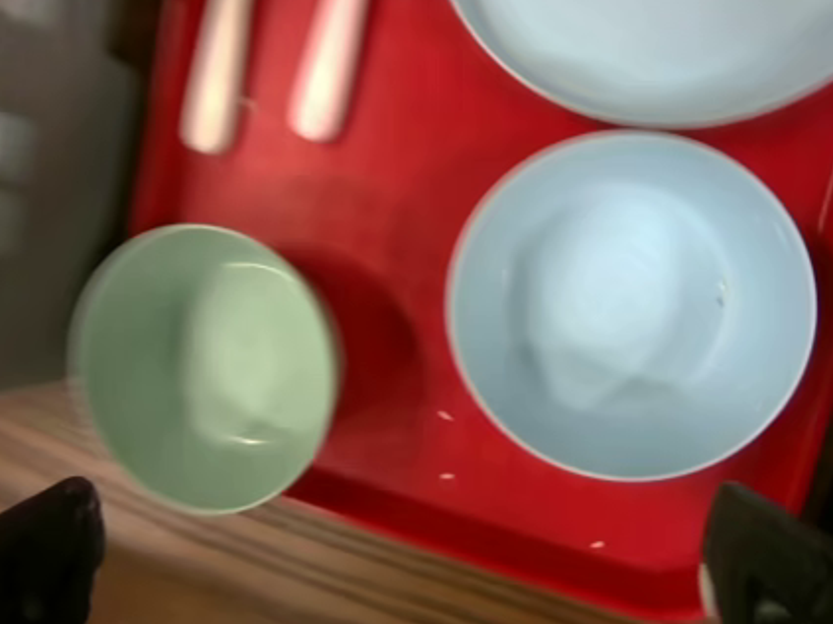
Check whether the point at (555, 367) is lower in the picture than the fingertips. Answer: No.
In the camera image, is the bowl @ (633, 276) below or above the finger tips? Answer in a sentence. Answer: The bowl @ (633, 276) appears above the finger tips in the camera image.
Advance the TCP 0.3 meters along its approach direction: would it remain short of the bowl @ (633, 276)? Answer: No
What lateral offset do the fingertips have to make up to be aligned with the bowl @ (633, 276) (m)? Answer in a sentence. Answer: Lining my fingers up with the bowl @ (633, 276) takes a sideways move of 0.093 meters right.
